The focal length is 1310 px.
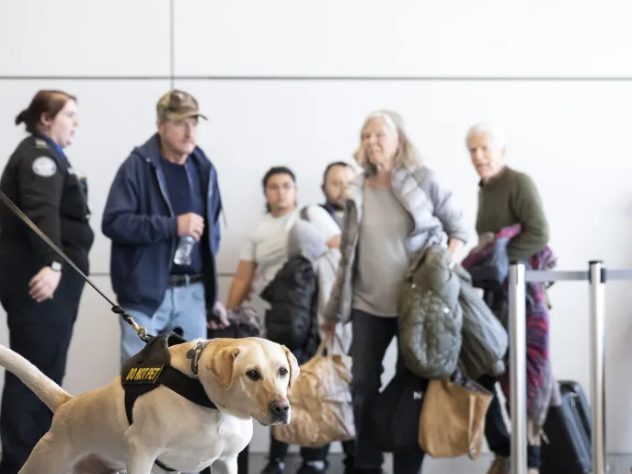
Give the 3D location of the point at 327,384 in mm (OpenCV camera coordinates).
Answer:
(54, 667, 5961)

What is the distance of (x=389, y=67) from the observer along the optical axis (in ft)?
28.8

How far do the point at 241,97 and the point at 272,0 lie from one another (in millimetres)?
690

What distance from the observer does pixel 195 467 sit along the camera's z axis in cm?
349

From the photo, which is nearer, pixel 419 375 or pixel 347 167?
pixel 419 375

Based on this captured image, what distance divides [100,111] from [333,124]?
1536mm

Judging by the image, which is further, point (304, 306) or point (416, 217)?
point (304, 306)

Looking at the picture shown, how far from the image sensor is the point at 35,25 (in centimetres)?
863

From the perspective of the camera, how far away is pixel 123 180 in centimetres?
600

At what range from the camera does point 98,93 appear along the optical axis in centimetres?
861

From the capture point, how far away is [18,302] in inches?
226

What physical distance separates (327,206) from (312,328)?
99 cm

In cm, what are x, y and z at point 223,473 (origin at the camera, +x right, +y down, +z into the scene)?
(-25, 64, 354)

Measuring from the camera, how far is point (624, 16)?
8.92m

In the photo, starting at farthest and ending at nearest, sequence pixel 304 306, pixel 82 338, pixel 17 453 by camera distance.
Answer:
1. pixel 82 338
2. pixel 304 306
3. pixel 17 453

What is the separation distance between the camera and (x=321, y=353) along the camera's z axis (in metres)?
6.23

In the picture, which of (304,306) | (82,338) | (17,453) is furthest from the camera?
(82,338)

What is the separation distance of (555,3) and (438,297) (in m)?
3.80

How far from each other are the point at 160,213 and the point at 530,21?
3.80 m

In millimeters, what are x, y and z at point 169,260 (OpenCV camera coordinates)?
(-663, 104, 5937)

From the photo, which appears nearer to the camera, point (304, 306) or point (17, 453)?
point (17, 453)

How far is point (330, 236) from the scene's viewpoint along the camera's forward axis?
24.7 ft

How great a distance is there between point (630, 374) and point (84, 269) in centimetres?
404
